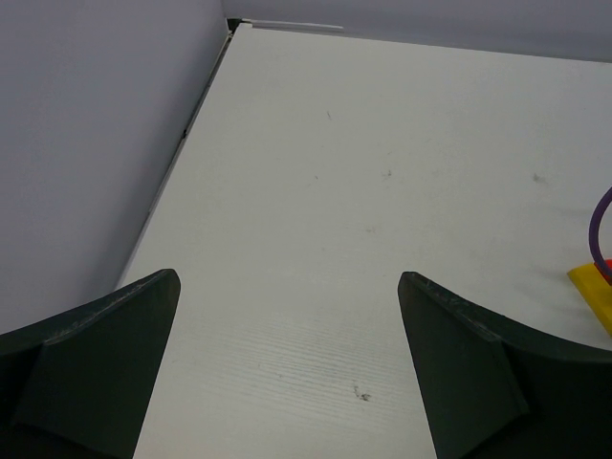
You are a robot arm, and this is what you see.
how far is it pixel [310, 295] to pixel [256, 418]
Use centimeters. That's roughly 13.4 cm.
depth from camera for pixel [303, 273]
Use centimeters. Roughly 42.6 cm from the viewpoint.
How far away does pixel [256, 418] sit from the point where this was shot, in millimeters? The camera is 355 mm from pixel [256, 418].
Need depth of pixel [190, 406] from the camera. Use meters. Somewhere near 0.363 m.
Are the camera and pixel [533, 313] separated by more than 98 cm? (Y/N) N
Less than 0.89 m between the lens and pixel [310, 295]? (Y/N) Y
